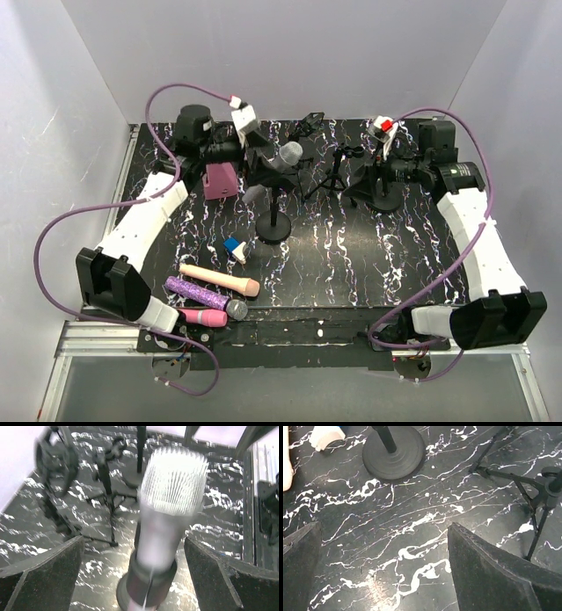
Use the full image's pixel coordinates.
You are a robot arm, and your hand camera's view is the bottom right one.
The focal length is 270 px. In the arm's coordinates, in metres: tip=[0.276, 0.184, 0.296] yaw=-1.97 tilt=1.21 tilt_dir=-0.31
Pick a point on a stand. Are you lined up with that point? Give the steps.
Stand: at (394, 453)
Spot straight below the gripper: (423, 565)
Error right in the image ≈ -0.041 m
Error up in the image ≈ 0.185 m
Image right, in the arm's axes = (cos(yaw), sin(yaw)) = (cos(-1.97), sin(-1.97)) = (-0.389, -0.921)
Image up, in the arm's axes = (-sin(yaw), cos(yaw)) = (0.921, -0.389)
Move = error right × image right + error up × image up = -0.041 × (-0.389, -0.921) + 0.185 × (0.921, -0.389) = (0.186, -0.034) m
New position = tip + move = (0.276, 0.184) + (0.186, -0.034) = (0.462, 0.150) m
Distance to move = √(0.186² + (-0.034)²) = 0.189 m
Lined up (within 0.02 m)? 0.189 ≥ 0.02, so no
